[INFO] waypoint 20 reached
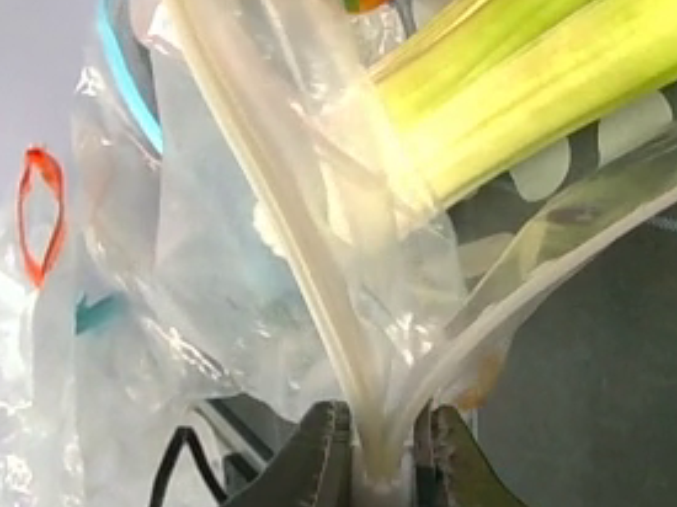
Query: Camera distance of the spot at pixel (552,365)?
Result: Around 10.9 inches.
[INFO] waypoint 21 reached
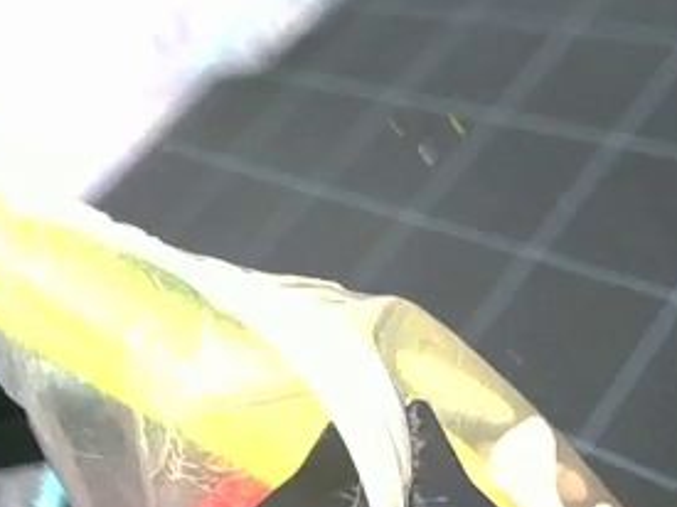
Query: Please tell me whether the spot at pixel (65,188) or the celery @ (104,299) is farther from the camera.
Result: The spot at pixel (65,188).
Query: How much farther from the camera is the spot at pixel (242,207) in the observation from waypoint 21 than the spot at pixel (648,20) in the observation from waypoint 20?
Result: 23.1 inches.
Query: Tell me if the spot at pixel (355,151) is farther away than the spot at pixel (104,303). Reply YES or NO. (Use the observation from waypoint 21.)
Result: YES.
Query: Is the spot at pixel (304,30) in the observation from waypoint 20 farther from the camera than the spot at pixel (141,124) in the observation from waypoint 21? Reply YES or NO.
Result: NO.
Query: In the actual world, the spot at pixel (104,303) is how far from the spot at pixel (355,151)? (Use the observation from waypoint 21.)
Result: Around 23.3 inches.
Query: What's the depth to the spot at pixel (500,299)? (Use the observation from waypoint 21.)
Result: Around 23.3 inches.
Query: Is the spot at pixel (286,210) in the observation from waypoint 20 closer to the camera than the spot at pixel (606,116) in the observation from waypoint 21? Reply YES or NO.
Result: YES.
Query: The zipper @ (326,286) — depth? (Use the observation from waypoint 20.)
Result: Around 6.1 inches.
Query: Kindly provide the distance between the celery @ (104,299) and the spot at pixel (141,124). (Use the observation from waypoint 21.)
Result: Around 30.3 inches.
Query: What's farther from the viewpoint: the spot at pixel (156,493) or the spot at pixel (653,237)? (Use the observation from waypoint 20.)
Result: The spot at pixel (156,493).
